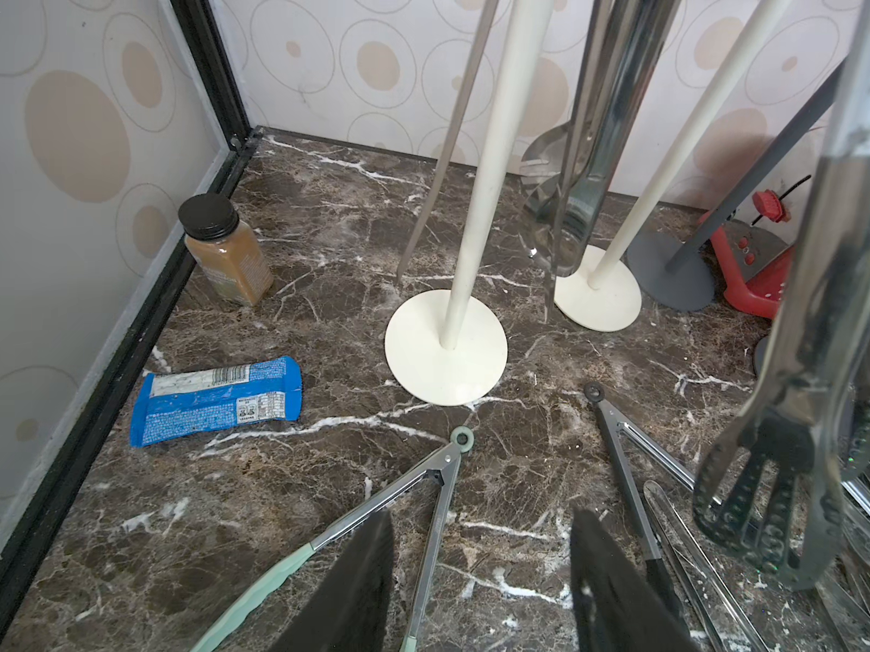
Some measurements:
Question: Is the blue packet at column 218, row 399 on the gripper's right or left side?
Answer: left

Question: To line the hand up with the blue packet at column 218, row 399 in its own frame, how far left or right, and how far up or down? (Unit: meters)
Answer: left: 0.237, down: 0.118

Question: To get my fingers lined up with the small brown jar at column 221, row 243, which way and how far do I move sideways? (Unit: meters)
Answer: left: 0.231

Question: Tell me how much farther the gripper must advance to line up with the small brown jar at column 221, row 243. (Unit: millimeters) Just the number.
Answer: 260

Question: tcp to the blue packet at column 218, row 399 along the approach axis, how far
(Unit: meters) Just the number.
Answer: 0.204

